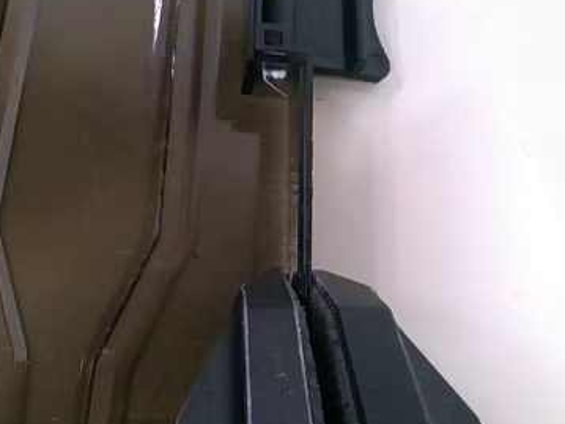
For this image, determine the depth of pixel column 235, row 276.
about 10.6 cm

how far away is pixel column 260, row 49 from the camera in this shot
about 11.5 cm

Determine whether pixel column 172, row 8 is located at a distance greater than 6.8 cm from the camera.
yes

